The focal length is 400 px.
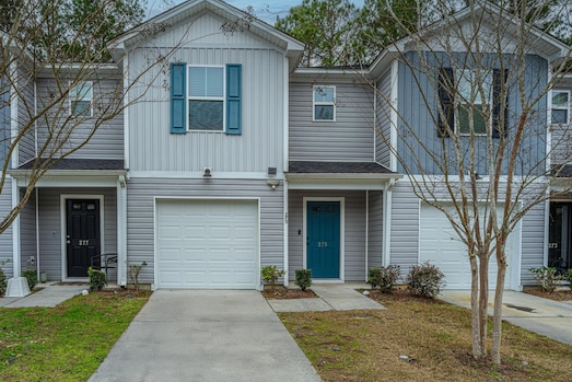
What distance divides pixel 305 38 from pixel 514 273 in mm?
11160

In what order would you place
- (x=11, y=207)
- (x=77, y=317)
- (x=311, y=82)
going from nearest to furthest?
(x=77, y=317) < (x=11, y=207) < (x=311, y=82)

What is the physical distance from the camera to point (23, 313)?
6.28 m

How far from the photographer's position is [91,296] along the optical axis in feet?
25.5

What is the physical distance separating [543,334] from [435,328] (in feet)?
4.81

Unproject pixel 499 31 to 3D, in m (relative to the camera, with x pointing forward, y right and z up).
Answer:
(4.29, 2.18, 1.64)

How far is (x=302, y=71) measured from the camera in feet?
32.5

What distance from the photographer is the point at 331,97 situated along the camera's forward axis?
10369 mm

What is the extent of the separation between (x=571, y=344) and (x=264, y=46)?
7.58 m

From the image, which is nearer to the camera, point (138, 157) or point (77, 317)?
point (77, 317)

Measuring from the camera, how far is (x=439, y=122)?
915cm

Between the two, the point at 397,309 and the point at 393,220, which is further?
the point at 393,220

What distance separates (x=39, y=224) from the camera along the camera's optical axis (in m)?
9.47

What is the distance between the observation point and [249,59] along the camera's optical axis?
29.3 feet

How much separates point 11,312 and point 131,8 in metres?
5.46

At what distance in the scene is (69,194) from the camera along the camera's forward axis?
958cm

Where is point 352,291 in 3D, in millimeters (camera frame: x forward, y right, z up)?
(8815, 1452, -2204)

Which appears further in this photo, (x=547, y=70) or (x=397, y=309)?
(x=547, y=70)

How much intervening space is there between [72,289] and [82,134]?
3.70 m

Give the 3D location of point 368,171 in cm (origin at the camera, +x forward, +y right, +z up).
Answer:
(918, 184, 44)

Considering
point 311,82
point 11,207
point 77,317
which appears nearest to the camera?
point 77,317

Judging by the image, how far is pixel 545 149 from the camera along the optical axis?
948cm

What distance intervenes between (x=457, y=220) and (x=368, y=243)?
7.37 feet
